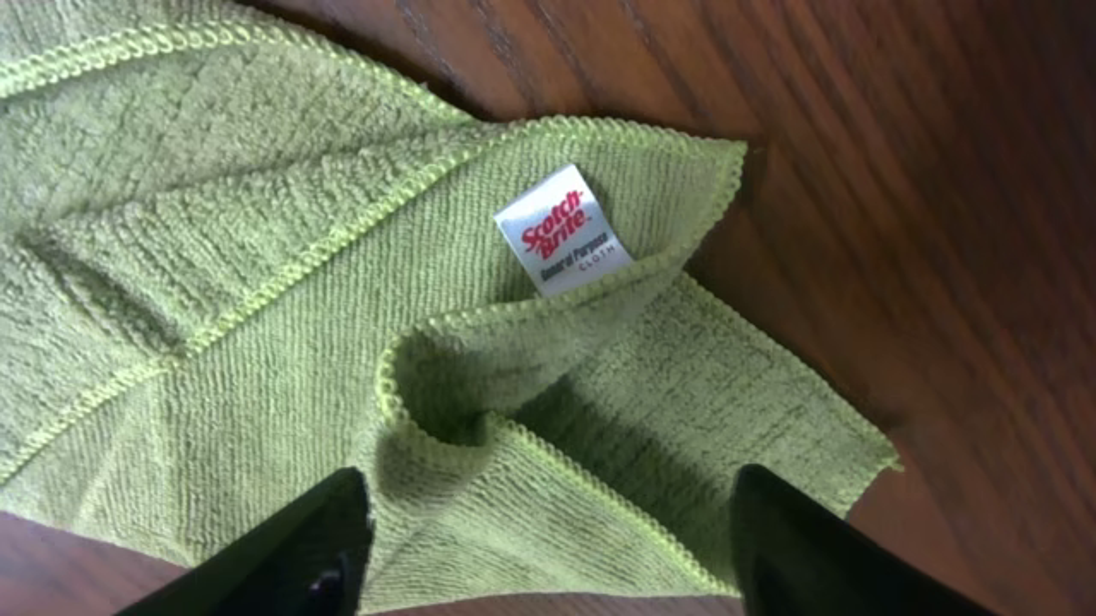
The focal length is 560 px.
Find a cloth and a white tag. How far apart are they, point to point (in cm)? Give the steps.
Cloth: at (279, 324), depth: about 13.5 cm
White tag: at (560, 238), depth: about 12.4 cm
Gap in the image plane: about 7.1 cm
Depth gap = 13.5 - 12.4 = 1.1 cm
Total distance = sqrt(gap in the image plane^2 + depth gap^2) = sqrt(7.1^2 + 1.1^2) = 7.2 cm
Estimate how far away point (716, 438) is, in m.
0.155
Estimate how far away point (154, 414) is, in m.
0.144
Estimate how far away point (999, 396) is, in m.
0.150
